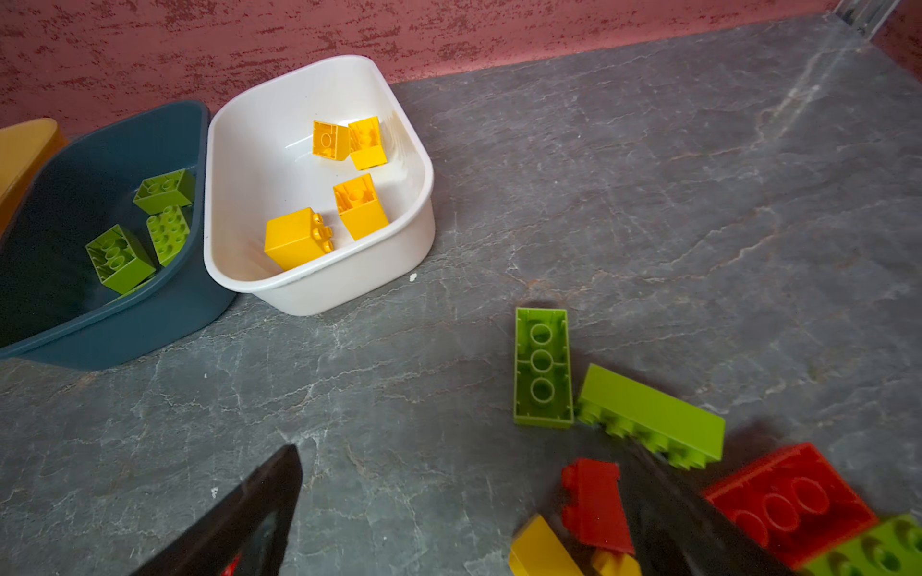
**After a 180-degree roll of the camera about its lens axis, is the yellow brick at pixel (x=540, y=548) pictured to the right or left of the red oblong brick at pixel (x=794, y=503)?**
right

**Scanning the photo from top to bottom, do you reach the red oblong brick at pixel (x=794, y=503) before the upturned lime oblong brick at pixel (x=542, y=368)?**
no

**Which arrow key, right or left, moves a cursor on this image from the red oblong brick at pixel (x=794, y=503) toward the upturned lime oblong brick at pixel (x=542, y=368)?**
left

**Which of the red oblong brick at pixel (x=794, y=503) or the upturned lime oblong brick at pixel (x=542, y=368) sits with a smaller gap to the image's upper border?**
the upturned lime oblong brick

